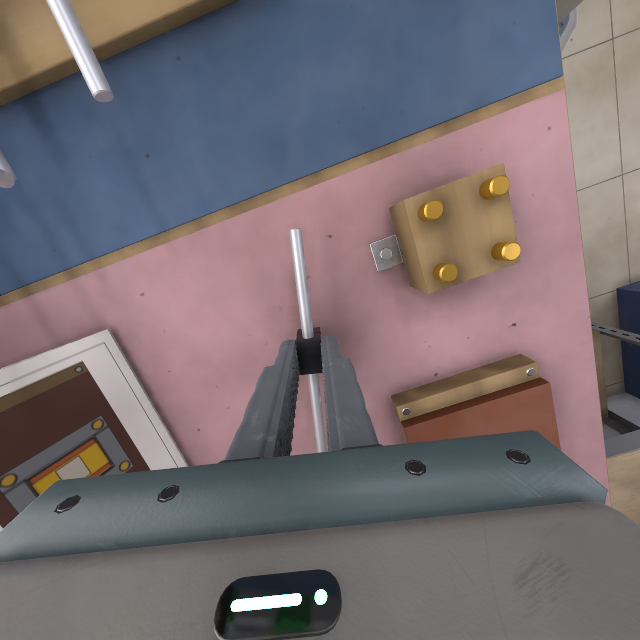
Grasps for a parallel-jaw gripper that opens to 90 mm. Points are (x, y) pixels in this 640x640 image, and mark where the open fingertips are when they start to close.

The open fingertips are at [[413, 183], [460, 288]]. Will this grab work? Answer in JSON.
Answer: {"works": true}

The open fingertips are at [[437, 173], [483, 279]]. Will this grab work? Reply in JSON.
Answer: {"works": true}

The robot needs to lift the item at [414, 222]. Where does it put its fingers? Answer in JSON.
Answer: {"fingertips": [[422, 179], [483, 280]]}

